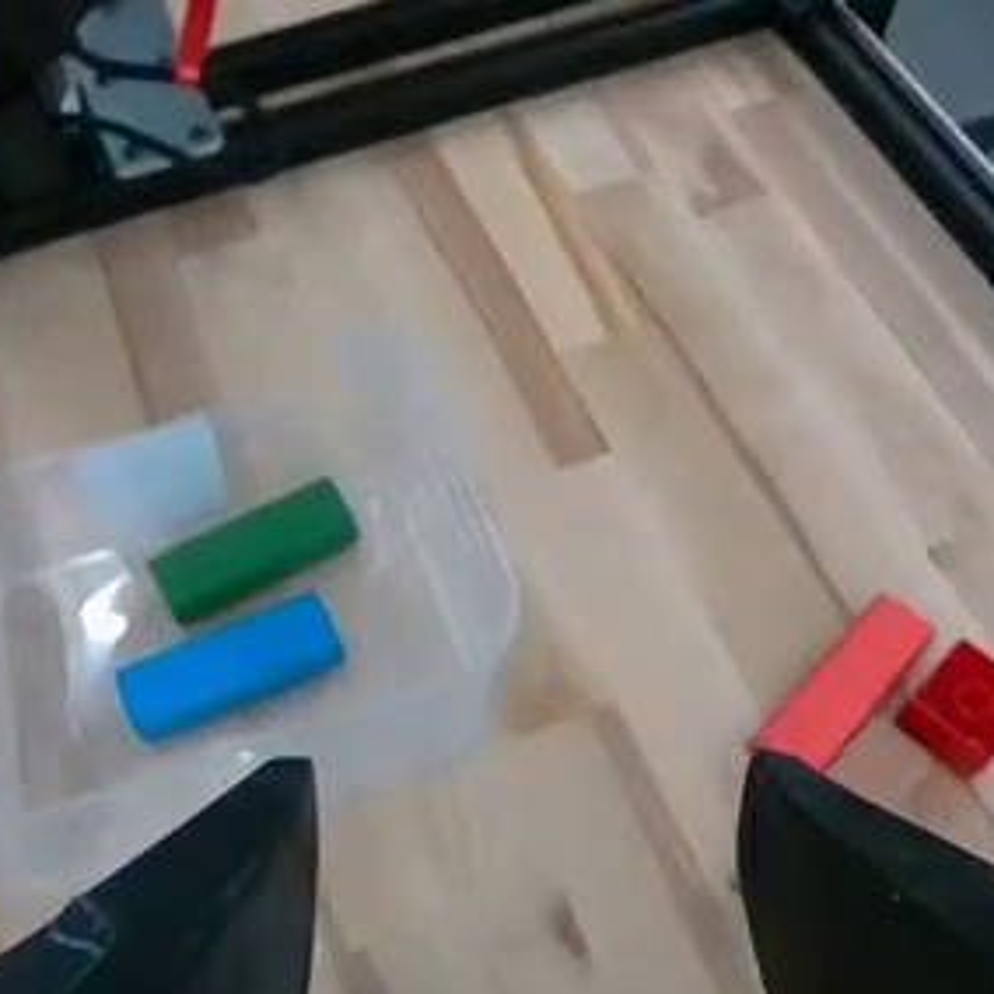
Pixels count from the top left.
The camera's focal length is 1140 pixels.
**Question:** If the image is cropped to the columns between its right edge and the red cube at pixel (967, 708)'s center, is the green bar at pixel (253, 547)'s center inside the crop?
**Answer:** no

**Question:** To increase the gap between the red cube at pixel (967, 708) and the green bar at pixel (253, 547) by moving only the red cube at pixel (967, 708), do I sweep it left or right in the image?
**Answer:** right

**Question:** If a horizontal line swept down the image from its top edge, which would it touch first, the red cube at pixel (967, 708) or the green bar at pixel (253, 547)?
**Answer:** the green bar

